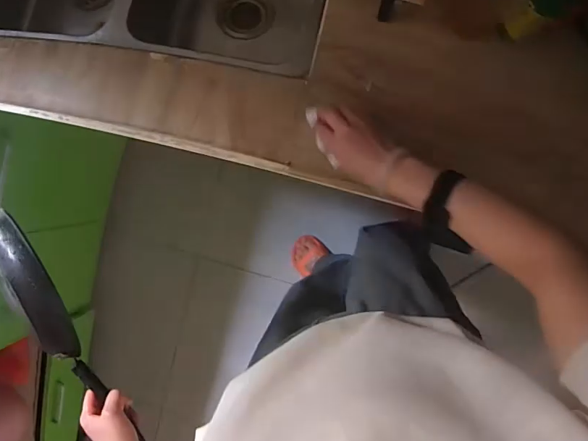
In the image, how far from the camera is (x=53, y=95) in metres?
0.604

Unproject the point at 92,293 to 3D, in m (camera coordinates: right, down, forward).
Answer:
(-0.662, 0.243, 1.352)

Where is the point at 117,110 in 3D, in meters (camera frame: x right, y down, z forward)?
(-0.255, -0.163, 0.602)

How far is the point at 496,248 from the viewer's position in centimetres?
39.5

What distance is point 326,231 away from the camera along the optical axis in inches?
53.83

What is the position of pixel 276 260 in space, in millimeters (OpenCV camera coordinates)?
(-54, 121, 1361)

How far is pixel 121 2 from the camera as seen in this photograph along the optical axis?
625mm

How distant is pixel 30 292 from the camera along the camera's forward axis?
42.3 centimetres

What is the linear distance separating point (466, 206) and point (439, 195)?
52mm

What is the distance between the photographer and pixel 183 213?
132.3cm

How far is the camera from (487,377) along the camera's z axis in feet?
0.794

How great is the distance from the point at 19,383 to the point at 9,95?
82.4 cm

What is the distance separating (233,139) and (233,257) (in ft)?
2.637

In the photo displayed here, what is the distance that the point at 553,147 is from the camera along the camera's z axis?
517 millimetres

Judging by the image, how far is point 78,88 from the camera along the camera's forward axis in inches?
23.71

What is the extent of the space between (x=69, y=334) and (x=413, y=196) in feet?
1.374
